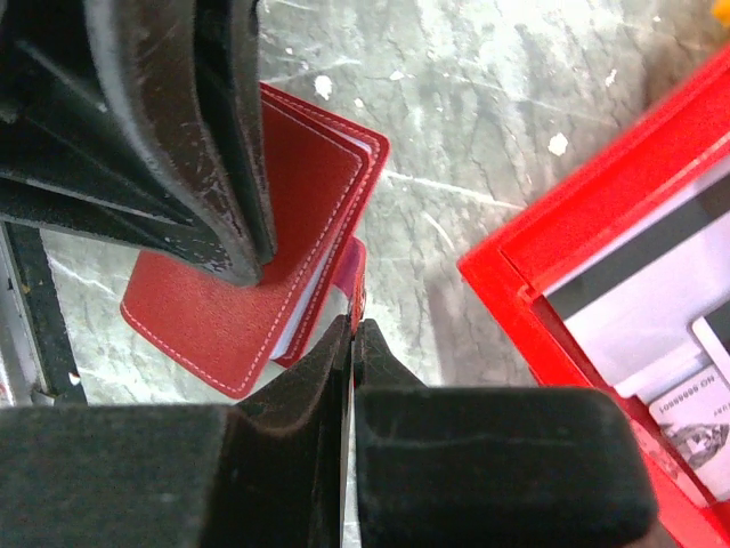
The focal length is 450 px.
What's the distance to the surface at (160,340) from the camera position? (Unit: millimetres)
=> I'd estimate 166mm.
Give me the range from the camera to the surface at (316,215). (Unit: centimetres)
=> I'd estimate 14.8cm.
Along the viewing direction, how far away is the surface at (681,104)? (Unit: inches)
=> Looks like 5.5in.
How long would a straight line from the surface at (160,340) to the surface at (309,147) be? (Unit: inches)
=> I'd say 3.6in.
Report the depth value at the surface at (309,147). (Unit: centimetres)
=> Approximately 14.5cm.
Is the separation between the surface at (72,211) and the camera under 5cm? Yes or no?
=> No
